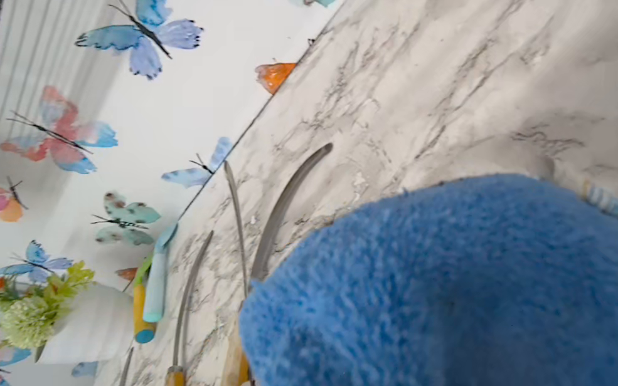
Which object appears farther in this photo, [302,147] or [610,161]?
[302,147]

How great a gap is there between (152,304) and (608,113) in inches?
24.09

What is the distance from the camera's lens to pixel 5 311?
0.67 meters

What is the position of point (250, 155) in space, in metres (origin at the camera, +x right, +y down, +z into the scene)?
(-0.069, -0.044, 0.542)

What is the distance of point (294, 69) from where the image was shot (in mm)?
511

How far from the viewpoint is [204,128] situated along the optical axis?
2.090ft

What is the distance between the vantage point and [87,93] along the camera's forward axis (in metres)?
0.58

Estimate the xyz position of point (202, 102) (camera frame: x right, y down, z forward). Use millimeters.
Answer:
(-142, -116, 602)

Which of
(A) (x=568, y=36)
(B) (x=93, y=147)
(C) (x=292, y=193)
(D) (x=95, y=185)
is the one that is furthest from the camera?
(D) (x=95, y=185)

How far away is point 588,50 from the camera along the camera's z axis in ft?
0.67

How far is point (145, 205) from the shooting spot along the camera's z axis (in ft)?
2.48

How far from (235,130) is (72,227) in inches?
14.35

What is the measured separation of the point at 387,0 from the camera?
1.253 feet

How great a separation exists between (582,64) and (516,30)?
0.06m

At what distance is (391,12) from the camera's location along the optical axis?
371 mm

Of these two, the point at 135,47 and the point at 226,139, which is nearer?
the point at 135,47

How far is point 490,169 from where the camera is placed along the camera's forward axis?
0.774 feet

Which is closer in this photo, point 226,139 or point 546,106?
point 546,106

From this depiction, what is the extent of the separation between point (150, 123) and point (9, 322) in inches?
12.33

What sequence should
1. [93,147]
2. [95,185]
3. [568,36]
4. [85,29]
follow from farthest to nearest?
[95,185] → [93,147] → [85,29] → [568,36]

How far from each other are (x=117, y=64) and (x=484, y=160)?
1.569 feet

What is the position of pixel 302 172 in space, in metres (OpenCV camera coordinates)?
(-0.004, -0.018, 0.407)

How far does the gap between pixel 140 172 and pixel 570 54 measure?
627 millimetres
